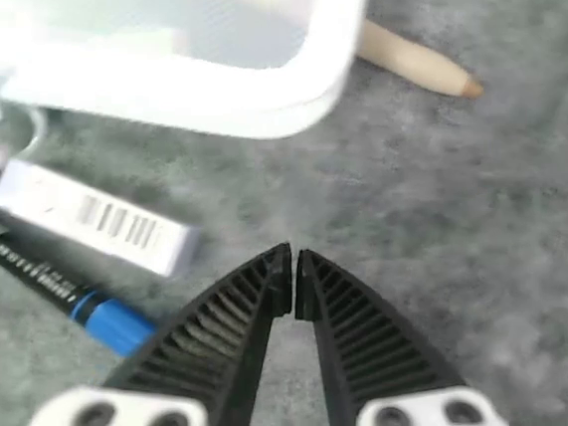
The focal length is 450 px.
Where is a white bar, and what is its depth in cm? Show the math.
Pixel: (100, 220)
Edges: (85, 245), (106, 193)
Span in the image = √((106 − 85)² + (245 − 193)²) = 56 px
True span ≈ 1.7 cm
Depth = focal length × true span / span in the image = 450 × 1.7 / 56 = 13.7 cm
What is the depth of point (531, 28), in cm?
13.6
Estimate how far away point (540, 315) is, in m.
0.129
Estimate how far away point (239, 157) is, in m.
0.145
